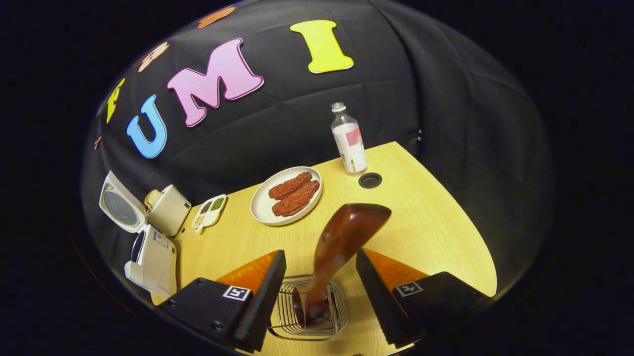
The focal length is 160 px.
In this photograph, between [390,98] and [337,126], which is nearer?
[337,126]

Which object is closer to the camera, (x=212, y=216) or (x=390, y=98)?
(x=212, y=216)

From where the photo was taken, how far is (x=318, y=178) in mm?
401

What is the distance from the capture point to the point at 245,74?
37.1cm

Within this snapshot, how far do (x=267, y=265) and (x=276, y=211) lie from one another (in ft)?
0.85

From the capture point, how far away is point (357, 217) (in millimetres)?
69

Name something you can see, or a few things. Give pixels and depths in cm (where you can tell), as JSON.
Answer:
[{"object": "wooden spoon", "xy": [337, 249], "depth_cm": 7.6}, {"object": "bottle", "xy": [349, 141], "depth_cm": 32.5}, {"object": "toaster", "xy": [166, 210]}, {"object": "wire chopstick holder", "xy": [309, 314]}]

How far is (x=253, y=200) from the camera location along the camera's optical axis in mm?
405

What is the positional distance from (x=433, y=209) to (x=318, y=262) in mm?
249

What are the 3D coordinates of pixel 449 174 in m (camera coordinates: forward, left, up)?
(0.527, -0.585, 0.040)

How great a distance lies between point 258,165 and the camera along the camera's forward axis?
1.969 ft

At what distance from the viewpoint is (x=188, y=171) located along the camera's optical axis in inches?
21.66

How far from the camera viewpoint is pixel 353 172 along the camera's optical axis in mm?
382

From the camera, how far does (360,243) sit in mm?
73

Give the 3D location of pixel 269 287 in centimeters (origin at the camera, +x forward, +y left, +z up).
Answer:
(7.7, 3.2, -7.7)

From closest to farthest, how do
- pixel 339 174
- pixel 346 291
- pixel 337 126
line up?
pixel 346 291, pixel 337 126, pixel 339 174

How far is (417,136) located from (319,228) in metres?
0.67

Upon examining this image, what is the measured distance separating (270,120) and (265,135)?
0.06 meters
